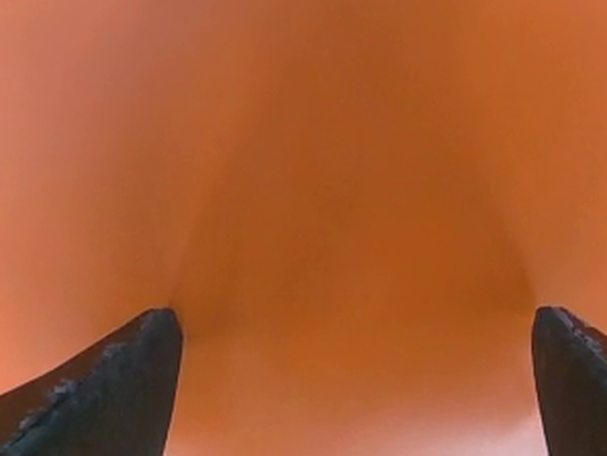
(1) depth from camera for the surface at (168,11)
Roughly is fine.
Solution: roughly 0.14 m
(2) Are the camera and the surface at (565,84) separated by more than 0.2 m?
Solution: no
(3) What depth does the camera see the surface at (313,148) at? Roughly is fine.
Solution: roughly 0.15 m
(4) How far back from the lens is the surface at (558,223)? Roughly is fine.
Solution: roughly 0.15 m
(5) What is the depth value of the surface at (430,387)? Roughly is fine.
Solution: roughly 0.15 m
(6) Please tell me the depth of the surface at (262,414) as seen from the camera. Roughly is fine.
Solution: roughly 0.15 m
(7) depth from camera for the surface at (442,228)
Roughly is fine.
Solution: roughly 0.15 m
